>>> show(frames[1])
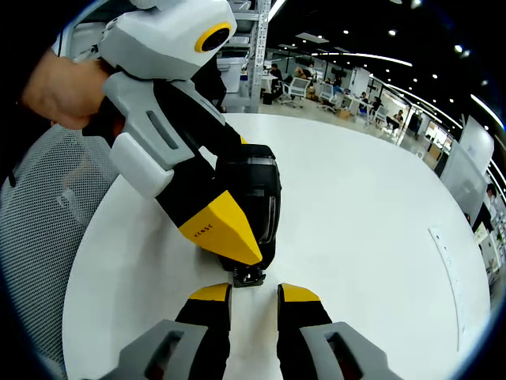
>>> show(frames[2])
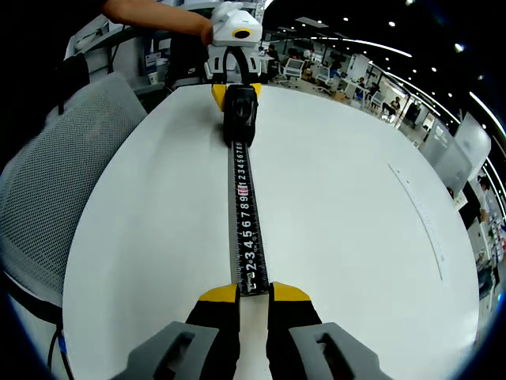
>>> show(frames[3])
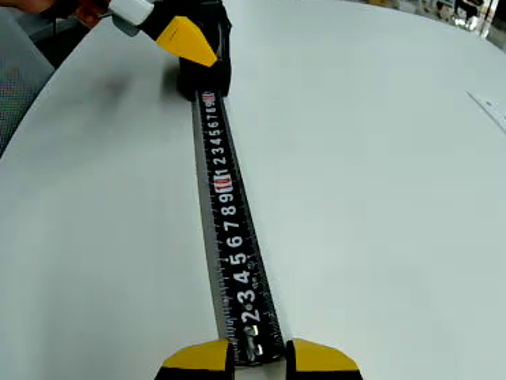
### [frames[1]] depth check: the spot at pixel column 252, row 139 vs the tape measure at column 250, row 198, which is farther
the spot at pixel column 252, row 139

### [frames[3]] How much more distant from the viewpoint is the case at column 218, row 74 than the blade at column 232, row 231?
85 millimeters

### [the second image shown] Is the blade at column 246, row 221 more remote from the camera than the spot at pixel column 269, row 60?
no

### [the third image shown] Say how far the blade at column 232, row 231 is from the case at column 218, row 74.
149 millimeters

